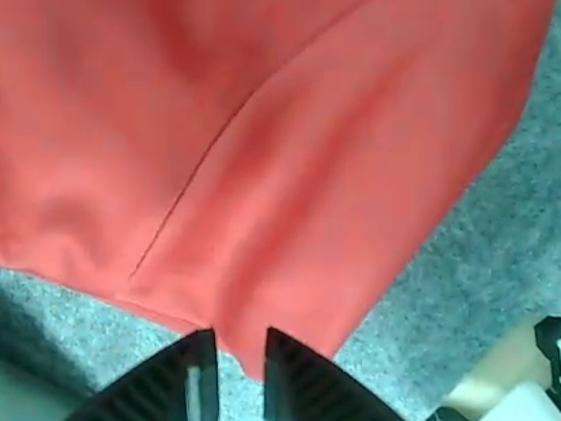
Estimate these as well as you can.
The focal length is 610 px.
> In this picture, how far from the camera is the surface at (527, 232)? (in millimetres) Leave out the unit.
183
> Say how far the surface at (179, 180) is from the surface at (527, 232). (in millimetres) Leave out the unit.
102
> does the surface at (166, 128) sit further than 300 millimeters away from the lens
no
